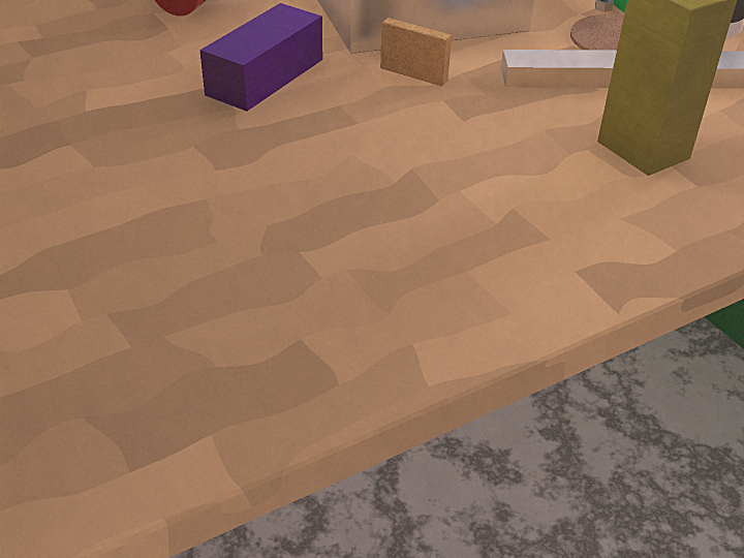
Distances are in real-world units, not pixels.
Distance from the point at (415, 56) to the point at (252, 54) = 0.139 m
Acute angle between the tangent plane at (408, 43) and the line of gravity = 0 degrees
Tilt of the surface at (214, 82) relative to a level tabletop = 90 degrees
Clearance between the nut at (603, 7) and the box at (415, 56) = 0.213 m
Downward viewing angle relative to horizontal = 41 degrees
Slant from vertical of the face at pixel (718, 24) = 0 degrees
